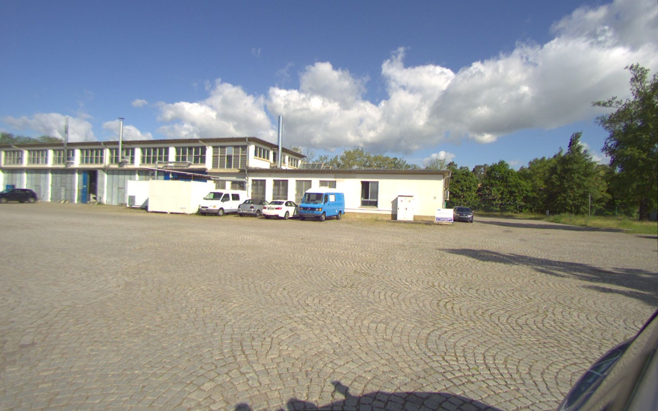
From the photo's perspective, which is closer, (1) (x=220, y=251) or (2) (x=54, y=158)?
(1) (x=220, y=251)

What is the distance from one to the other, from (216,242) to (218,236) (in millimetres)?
1417

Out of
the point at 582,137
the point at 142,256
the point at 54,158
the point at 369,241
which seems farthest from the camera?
the point at 582,137

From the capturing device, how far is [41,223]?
15.4 meters

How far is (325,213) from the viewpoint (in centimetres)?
2482

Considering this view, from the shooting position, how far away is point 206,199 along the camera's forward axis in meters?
27.4

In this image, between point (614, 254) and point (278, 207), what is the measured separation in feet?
61.1

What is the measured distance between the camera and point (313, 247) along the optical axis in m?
10.6

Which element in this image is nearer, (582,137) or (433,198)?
(433,198)

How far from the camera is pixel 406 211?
28219 mm

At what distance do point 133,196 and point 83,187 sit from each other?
14374 millimetres

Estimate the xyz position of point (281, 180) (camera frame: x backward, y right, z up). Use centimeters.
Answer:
(-3284, -414, 196)

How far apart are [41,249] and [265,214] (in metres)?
16.6

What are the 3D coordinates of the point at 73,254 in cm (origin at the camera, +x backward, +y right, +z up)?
(-794, -586, -119)

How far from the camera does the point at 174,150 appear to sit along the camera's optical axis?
3766cm

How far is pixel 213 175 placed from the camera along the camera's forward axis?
1412 inches

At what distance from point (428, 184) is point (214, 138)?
71.2ft

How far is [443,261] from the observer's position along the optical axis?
31.6 ft

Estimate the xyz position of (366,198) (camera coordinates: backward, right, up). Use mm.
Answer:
(-29953, 3706, 243)

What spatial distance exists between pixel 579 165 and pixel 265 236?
5706 centimetres

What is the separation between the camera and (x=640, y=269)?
33.1ft

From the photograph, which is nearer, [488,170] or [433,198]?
[433,198]

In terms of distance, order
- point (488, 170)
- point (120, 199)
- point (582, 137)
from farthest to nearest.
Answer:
point (488, 170), point (582, 137), point (120, 199)
